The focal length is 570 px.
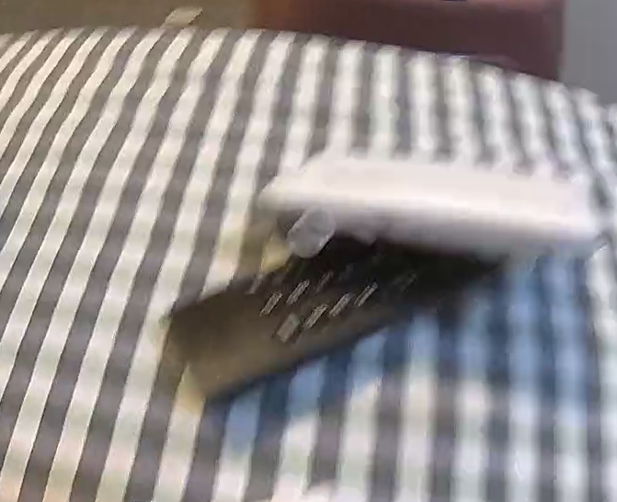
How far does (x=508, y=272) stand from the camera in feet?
0.713

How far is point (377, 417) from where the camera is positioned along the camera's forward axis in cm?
18.1

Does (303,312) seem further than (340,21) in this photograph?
No

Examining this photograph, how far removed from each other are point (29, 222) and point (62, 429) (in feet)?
0.329

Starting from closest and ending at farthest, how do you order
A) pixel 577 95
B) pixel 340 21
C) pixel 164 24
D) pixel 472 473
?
pixel 472 473 → pixel 577 95 → pixel 340 21 → pixel 164 24

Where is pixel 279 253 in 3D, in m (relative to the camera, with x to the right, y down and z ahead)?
(-0.011, 0.001, 0.220)

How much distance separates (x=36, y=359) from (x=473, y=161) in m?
0.201

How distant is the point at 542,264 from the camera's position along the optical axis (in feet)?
0.724

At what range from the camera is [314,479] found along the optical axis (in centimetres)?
16.8

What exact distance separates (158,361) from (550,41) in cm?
52.3

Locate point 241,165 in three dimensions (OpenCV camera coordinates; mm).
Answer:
(-29, -38, 248)

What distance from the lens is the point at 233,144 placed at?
25.6cm

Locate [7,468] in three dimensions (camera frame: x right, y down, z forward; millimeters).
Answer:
(-106, 70, 166)

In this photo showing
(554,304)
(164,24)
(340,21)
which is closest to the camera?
(554,304)

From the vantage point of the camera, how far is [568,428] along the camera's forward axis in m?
0.179

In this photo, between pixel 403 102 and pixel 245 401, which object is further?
pixel 403 102

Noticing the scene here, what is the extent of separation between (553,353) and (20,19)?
5.246 ft

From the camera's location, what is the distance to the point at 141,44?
30.6 cm

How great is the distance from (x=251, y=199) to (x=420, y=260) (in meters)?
0.079

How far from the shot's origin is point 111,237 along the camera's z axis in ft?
0.738

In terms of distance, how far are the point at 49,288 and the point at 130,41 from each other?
0.557ft

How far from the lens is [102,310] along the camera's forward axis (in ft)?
0.670

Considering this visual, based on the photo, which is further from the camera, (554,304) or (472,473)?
(554,304)
